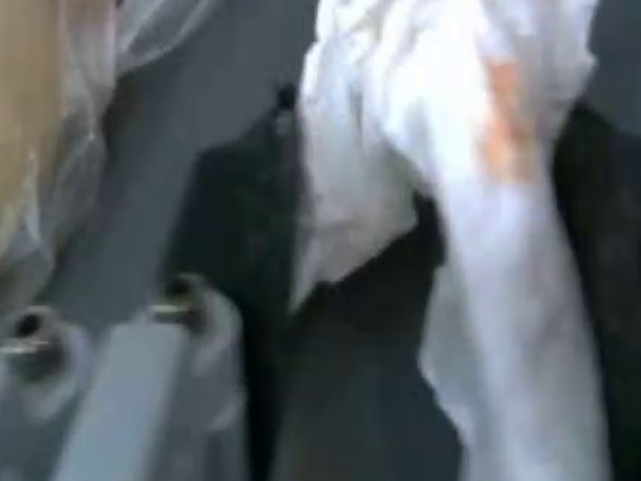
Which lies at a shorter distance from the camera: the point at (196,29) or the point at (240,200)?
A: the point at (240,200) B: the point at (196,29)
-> A
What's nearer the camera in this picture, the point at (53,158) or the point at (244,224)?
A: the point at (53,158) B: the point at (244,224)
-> B
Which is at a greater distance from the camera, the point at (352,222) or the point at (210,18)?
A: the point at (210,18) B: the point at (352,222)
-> A
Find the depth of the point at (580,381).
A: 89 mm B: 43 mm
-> A
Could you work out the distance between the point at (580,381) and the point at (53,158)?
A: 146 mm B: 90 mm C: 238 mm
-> B
